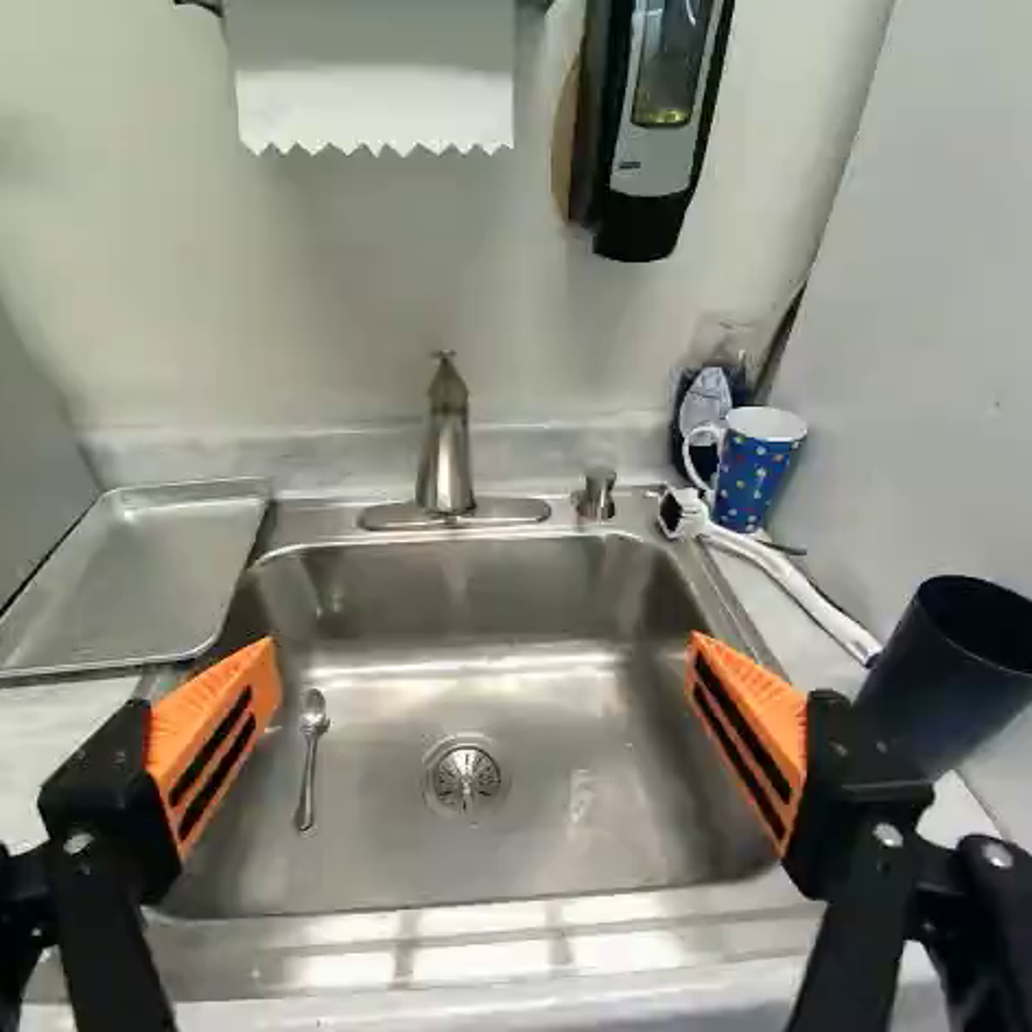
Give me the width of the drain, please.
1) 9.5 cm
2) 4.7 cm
1) 9.5 cm
